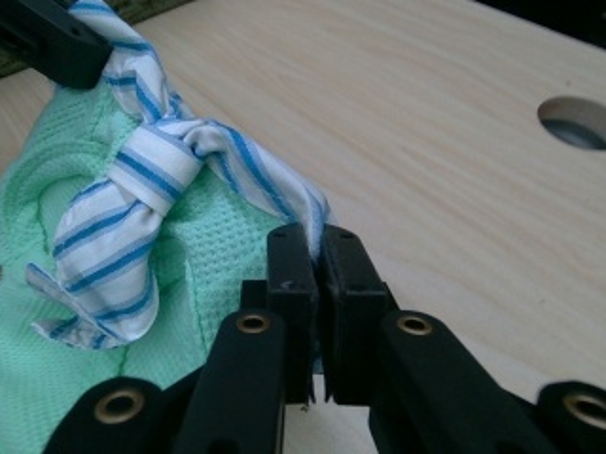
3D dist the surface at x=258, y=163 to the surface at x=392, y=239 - 12.2 centimeters
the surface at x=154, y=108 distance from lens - 12.6 centimeters
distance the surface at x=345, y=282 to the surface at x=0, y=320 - 16.6 centimeters
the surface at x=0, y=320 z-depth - 16.5 centimeters
